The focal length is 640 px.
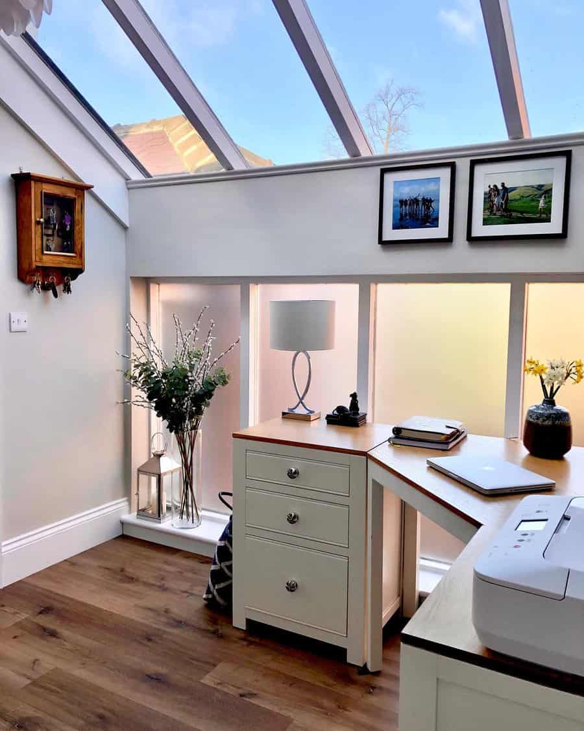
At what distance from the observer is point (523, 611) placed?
0.92 m

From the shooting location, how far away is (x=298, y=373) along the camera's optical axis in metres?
3.22

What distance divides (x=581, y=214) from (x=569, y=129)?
328 millimetres

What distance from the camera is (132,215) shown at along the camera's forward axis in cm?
354

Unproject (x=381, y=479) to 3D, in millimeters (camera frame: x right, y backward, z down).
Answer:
(303, -2160, 385)

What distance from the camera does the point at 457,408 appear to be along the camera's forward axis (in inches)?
111

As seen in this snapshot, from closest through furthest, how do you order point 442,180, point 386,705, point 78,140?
point 386,705 → point 442,180 → point 78,140

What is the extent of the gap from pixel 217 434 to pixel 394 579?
1343mm

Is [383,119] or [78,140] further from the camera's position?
[78,140]

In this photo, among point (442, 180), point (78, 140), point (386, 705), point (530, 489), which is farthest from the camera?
point (78, 140)

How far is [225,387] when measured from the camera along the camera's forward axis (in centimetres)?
352

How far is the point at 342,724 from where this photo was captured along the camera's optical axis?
2.06 meters

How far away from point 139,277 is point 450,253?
1.81 metres

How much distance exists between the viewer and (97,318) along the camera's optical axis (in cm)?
346

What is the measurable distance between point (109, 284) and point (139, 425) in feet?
2.72

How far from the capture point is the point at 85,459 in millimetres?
3441

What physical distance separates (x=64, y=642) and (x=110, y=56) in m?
2.52

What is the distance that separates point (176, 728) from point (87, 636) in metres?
0.72

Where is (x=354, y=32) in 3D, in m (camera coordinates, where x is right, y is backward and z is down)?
(0.24, -2.46, -1.28)

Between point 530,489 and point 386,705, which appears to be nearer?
point 530,489

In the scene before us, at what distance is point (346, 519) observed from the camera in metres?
2.37

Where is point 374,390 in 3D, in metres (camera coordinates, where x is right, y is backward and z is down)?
(0.40, -3.04, 0.12)
